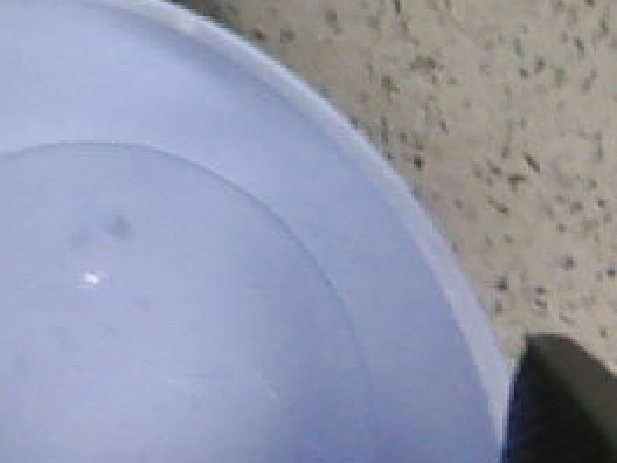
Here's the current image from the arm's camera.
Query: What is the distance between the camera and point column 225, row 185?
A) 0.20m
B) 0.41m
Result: A
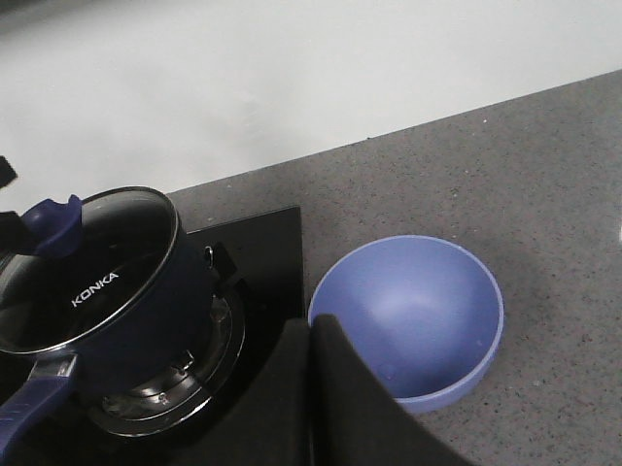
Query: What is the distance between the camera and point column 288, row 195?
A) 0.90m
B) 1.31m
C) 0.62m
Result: C
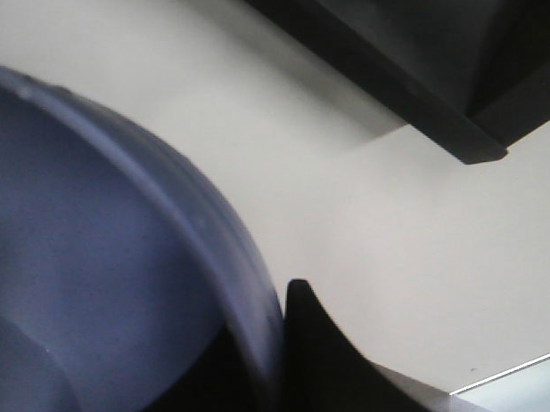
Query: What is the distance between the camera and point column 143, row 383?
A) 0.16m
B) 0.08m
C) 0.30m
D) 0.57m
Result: A
